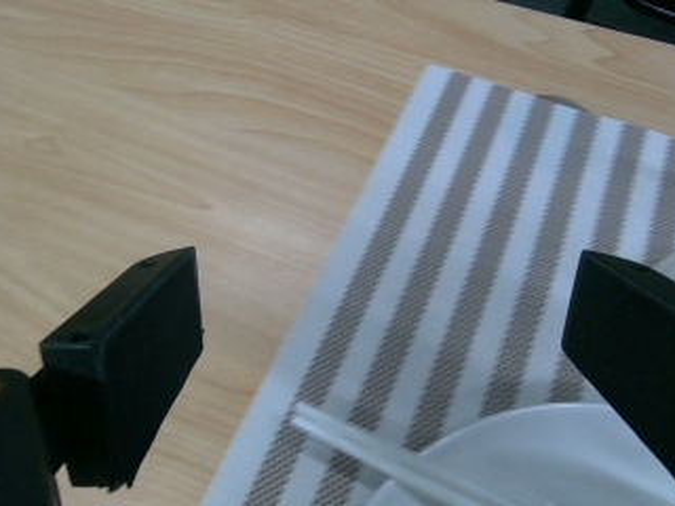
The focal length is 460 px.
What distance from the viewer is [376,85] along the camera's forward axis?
0.25 m

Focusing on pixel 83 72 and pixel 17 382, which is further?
pixel 83 72

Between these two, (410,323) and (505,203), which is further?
(505,203)

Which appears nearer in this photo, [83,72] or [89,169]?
[89,169]

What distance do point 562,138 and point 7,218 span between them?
278 mm

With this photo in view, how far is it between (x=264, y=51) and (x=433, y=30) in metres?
0.10

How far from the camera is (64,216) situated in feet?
0.73

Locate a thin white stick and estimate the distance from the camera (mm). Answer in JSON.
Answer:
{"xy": [349, 435], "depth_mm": 154}

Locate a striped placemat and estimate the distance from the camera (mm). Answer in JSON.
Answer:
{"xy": [479, 199], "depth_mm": 216}

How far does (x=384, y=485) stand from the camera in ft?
0.50

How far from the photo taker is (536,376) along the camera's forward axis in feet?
0.60

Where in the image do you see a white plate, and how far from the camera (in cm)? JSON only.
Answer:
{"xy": [534, 452], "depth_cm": 15.9}

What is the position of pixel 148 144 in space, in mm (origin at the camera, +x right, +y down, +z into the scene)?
(-99, -57, 238)

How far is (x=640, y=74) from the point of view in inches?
9.62

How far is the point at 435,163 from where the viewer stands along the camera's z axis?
8.88 inches

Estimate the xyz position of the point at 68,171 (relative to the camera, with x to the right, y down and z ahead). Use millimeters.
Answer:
(-138, -42, 233)

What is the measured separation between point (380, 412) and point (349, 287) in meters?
0.05

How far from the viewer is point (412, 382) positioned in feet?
0.60

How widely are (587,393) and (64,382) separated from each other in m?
0.18

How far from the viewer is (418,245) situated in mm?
208
